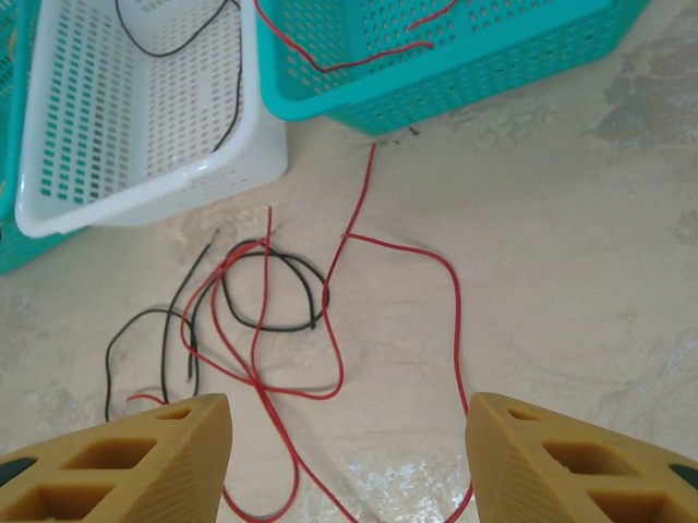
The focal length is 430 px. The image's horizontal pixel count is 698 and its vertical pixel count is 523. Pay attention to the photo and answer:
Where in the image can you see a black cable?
[176,50]

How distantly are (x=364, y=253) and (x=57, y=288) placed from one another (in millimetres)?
393

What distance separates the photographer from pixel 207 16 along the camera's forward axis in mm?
490

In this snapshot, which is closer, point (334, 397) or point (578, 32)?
point (578, 32)

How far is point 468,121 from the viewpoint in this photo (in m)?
0.333

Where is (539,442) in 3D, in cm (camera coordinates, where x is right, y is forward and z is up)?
(3.2, 7.0, -3.0)

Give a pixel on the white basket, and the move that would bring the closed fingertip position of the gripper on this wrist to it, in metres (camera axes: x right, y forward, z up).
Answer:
(143, 202), offset (-0.153, 0.227, 0.077)

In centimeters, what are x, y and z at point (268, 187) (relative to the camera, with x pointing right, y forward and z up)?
(-7.3, 40.3, 6.7)

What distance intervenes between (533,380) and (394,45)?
0.966ft

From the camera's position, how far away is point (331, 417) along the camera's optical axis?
0.326 metres

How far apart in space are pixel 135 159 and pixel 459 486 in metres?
0.451

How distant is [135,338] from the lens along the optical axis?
432 millimetres

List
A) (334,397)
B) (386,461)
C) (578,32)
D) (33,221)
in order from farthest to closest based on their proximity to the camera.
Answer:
(33,221), (334,397), (386,461), (578,32)

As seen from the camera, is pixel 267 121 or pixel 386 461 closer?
pixel 386 461

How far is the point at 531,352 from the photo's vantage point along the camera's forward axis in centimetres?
27.8

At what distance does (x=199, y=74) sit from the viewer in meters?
0.473

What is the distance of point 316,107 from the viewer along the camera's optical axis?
265 millimetres

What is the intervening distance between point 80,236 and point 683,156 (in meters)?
0.582

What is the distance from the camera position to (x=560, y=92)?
0.308 meters
